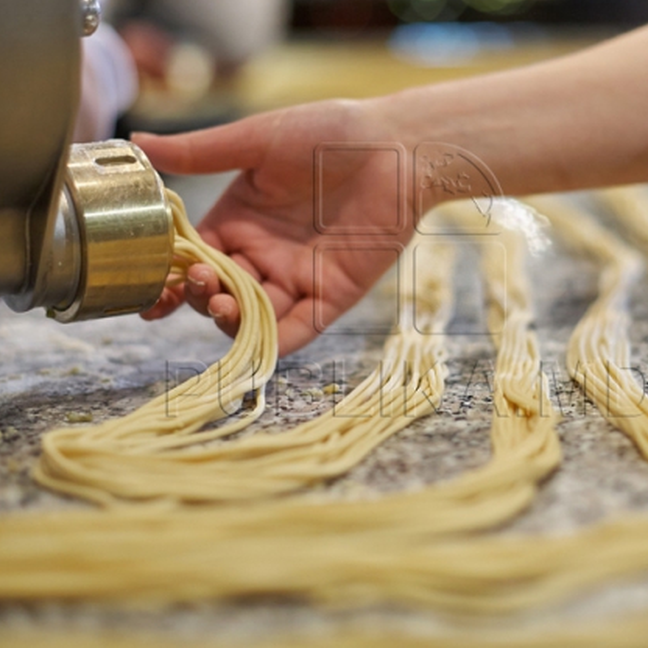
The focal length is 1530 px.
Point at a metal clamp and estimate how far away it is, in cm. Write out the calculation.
Location: (105, 237)
Opposite edges: (78, 320), (133, 145)
Apparent size = sqrt((133 - 78)^2 + (320 - 145)^2) = 183 px
Actual size: about 9.0 cm
Depth = focal length * actual size / apparent size = 1530 * 9.0 / 183 = 75.2 cm
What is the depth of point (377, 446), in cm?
73.7
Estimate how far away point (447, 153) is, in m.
0.904
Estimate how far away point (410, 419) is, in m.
0.766
